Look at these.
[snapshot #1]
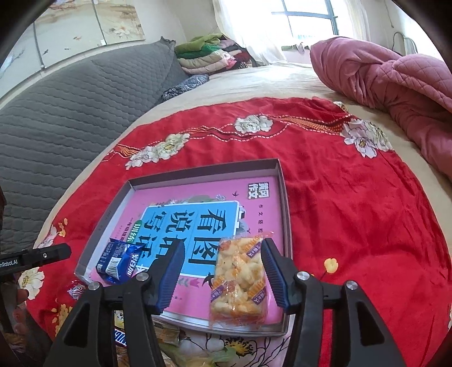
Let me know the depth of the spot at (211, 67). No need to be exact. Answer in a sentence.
The range from the camera to the spot at (211, 67) is 138 cm.
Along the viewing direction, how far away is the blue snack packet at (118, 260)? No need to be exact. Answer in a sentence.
As far as I can tell, the blue snack packet at (118, 260) is 19 cm from the camera.
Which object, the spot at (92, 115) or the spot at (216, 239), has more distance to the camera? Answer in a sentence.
For the spot at (92, 115) versus the spot at (216, 239), the deeper object is the spot at (92, 115).
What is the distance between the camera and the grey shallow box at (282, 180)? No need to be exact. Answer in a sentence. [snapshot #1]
Seen from the camera, the grey shallow box at (282, 180) lies at a depth of 22 cm.
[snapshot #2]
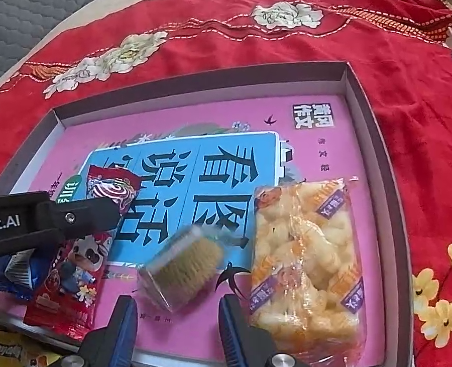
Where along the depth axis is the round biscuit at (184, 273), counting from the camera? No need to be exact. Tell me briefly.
The depth of the round biscuit at (184, 273) is 13 cm.
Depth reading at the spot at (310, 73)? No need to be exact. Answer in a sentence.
In this image, the depth of the spot at (310, 73) is roughly 24 cm.
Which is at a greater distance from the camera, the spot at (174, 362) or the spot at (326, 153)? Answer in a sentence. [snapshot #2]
Of the spot at (174, 362) and the spot at (326, 153), the more distant from the viewpoint is the spot at (326, 153).
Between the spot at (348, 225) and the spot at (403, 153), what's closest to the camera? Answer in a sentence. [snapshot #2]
Weighing the spot at (348, 225) against the spot at (403, 153) for camera distance, the nearer is the spot at (348, 225).
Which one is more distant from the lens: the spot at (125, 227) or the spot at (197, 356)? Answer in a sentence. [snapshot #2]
Comparing the spot at (125, 227) with the spot at (197, 356), the object at greater depth is the spot at (125, 227).
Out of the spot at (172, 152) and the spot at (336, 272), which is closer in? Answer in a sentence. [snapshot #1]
Between the spot at (172, 152) and the spot at (336, 272), the one closer to the camera is the spot at (336, 272).
